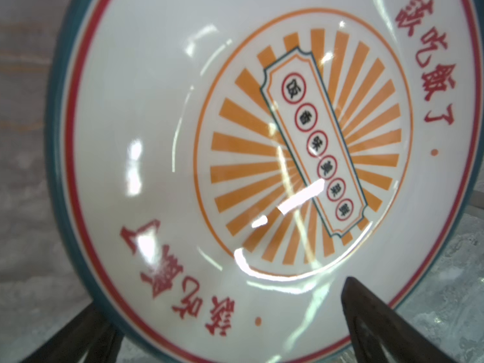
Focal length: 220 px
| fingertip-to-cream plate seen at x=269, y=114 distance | 2.9 inches |
